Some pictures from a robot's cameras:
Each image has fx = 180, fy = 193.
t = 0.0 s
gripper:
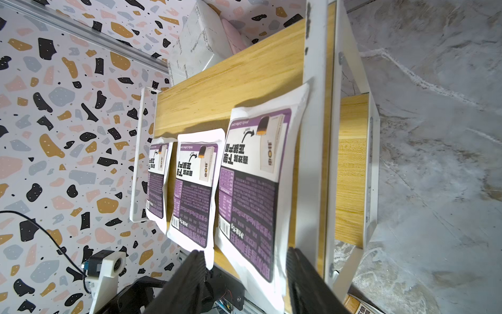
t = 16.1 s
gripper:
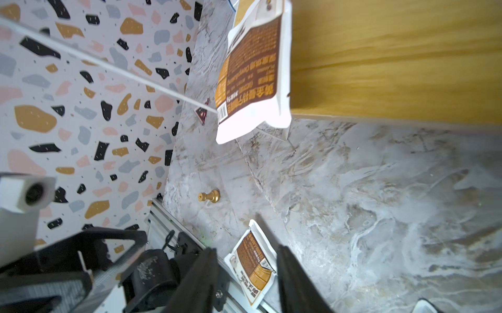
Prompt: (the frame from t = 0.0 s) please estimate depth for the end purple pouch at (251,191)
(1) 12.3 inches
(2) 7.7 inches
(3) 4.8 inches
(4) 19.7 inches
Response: (3) 4.8 inches

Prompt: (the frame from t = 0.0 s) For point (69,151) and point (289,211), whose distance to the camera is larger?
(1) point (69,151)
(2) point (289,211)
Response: (1) point (69,151)

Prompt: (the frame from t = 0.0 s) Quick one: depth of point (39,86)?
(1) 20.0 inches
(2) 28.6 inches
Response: (1) 20.0 inches

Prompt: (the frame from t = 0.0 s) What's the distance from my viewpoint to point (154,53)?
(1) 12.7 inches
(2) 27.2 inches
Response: (2) 27.2 inches

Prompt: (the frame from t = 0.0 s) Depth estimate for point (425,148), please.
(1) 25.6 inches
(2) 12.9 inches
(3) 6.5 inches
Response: (2) 12.9 inches

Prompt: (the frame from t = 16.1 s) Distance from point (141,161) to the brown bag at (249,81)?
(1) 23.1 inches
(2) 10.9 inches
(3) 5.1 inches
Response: (1) 23.1 inches

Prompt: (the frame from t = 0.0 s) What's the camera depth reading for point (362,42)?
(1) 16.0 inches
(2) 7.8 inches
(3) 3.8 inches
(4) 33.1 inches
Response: (1) 16.0 inches

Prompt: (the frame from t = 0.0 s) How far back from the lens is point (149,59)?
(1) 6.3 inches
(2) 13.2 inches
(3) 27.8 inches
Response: (3) 27.8 inches

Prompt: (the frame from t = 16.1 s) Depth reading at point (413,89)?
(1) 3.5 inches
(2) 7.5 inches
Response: (1) 3.5 inches

